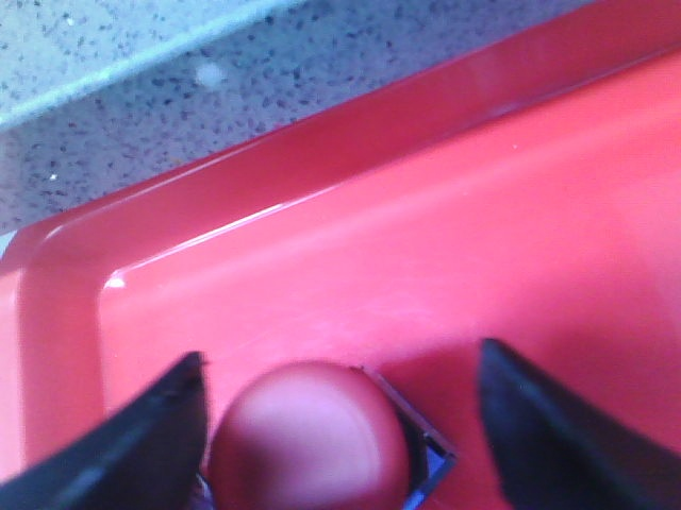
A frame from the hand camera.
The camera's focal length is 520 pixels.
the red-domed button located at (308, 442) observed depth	9.4cm
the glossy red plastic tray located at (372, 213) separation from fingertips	8.6cm
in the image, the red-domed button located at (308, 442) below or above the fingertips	below
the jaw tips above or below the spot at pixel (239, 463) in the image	above
